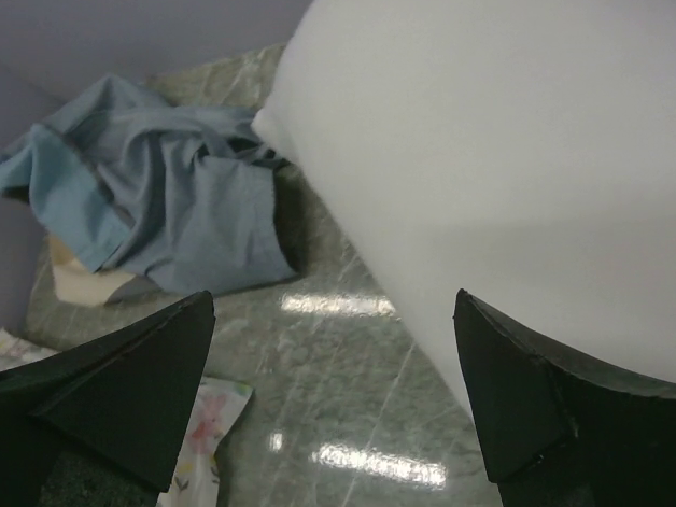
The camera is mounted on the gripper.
Question: how far away is the pillowcase at 177,200 from the camera in this shot
Give it in inches. A rough figure will do. Spell it out.
Answer: twenty inches

Question: What's the camera depth reading for the pillow at 478,135? Give it in inches. A rough figure will do. Spell it out.
Answer: nine inches

Question: Give me the depth of the surface at 208,192. Give it in inches. A rough figure will do. Spell it out.
Answer: nineteen inches

Question: From the camera, how far is the surface at 523,436? Give it in inches. A rough figure will do. Spell it out.
Answer: four inches

Question: How far is the surface at 428,32 from where the picture was taken? Give it in inches. A rough figure will do. Spell it out.
Answer: ten inches

Question: Could you estimate how far the surface at 653,175 is from the camera? Give it in inches. A rough figure will do. Spell it out.
Answer: eight inches

